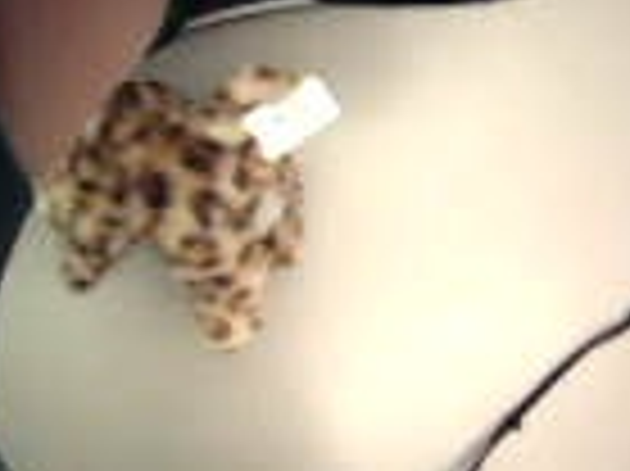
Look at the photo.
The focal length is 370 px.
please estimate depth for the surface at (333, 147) 23.9cm from the camera.
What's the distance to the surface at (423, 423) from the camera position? Looks like 22.7cm.
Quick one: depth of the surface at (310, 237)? The depth is 23.3cm.
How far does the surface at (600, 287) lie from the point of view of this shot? Depth: 24.2cm.
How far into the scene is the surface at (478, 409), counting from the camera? Its depth is about 23.0cm.
